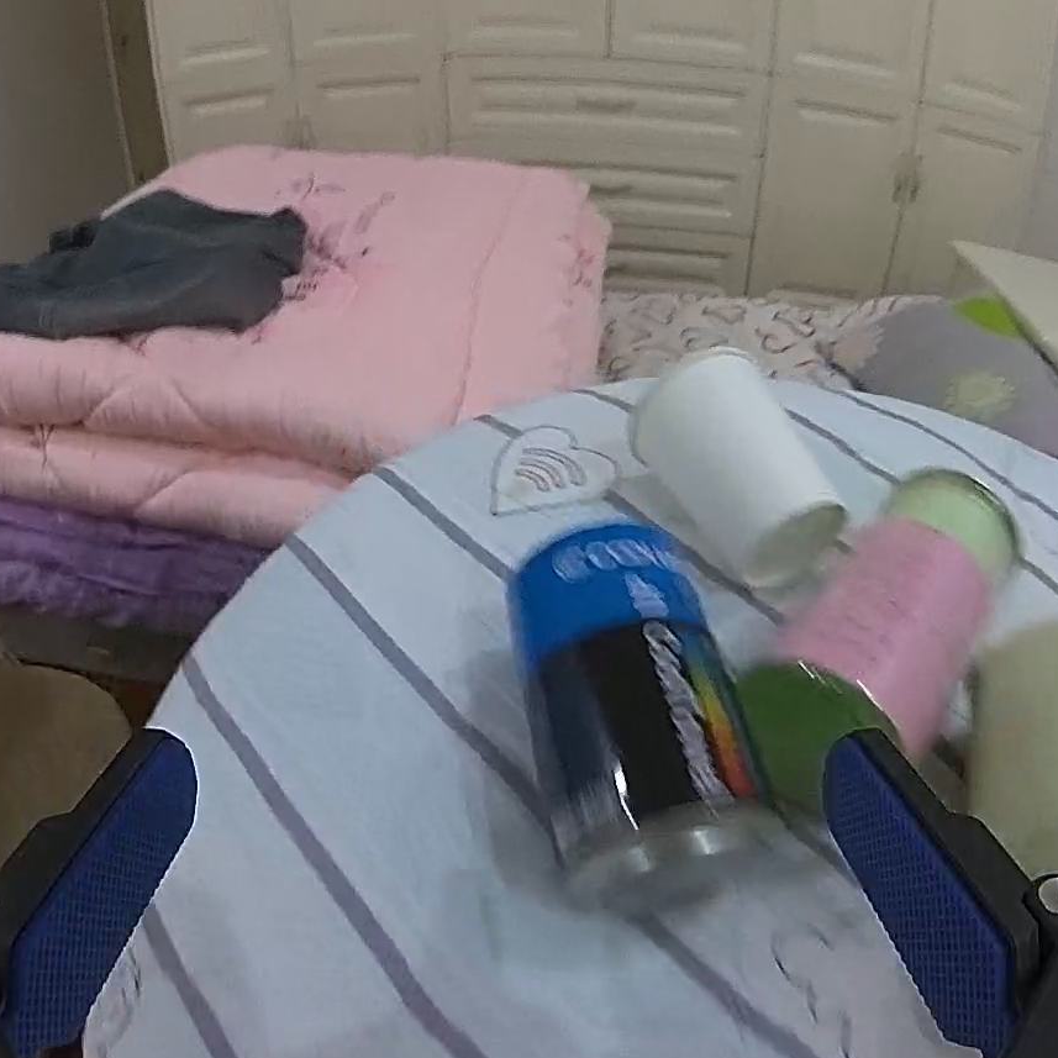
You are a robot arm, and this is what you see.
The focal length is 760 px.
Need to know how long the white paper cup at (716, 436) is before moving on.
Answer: 100 millimeters
